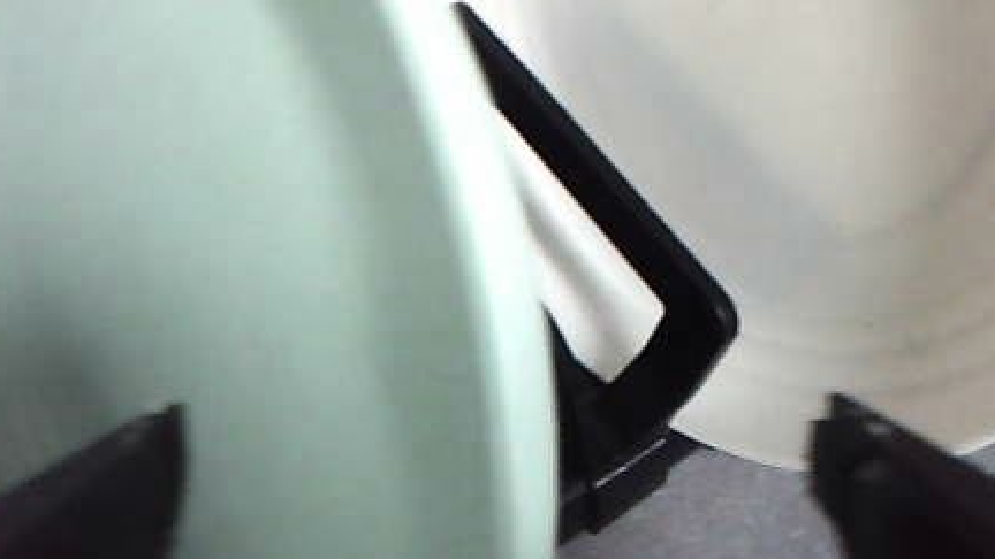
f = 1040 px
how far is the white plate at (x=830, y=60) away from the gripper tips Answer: 12 cm
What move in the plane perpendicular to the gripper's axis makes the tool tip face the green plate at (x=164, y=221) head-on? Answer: left by 6 cm, up by 1 cm
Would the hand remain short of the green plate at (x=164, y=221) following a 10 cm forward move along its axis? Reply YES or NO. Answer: NO
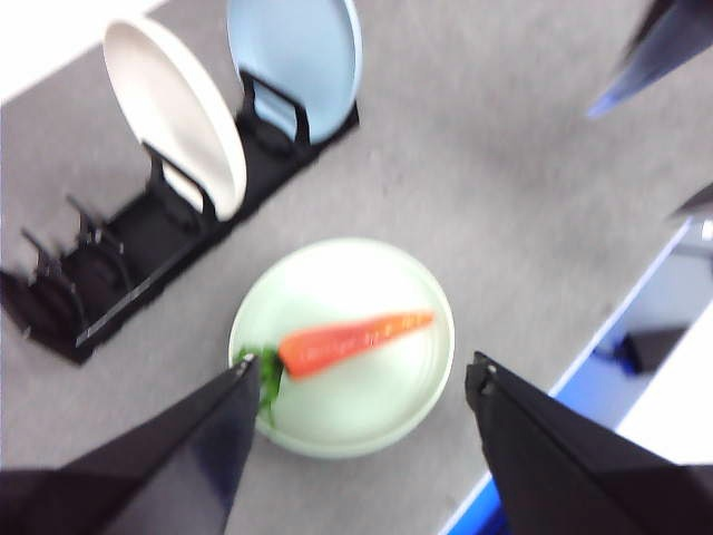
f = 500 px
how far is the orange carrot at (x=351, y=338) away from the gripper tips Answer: 32 cm
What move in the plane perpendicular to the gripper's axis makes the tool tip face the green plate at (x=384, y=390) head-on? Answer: right by 2 cm, down by 19 cm
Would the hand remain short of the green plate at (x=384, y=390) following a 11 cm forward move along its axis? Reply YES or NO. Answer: YES
